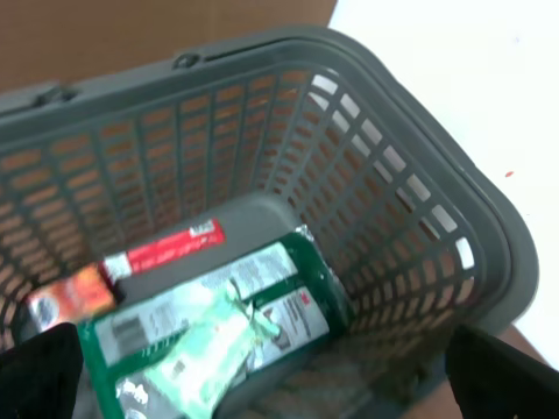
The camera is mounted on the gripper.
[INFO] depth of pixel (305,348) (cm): 45
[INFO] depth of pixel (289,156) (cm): 47
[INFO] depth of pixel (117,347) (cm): 41
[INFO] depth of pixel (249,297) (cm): 46
